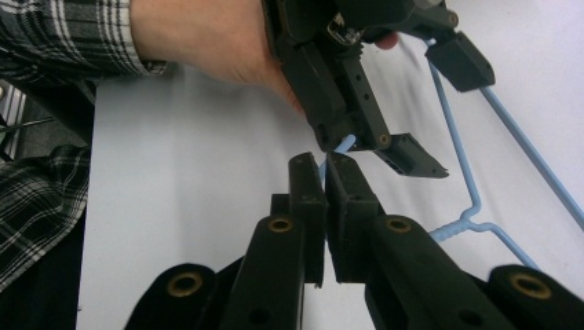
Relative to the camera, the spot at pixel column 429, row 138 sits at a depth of 23.1 centimetres.
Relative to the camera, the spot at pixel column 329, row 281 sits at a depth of 20.3 centimetres.
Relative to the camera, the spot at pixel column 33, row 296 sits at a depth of 25.9 centimetres.
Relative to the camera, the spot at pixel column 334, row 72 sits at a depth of 15.4 centimetres.
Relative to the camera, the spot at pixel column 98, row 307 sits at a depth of 21.5 centimetres.
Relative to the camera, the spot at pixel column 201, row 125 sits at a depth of 25.8 centimetres.
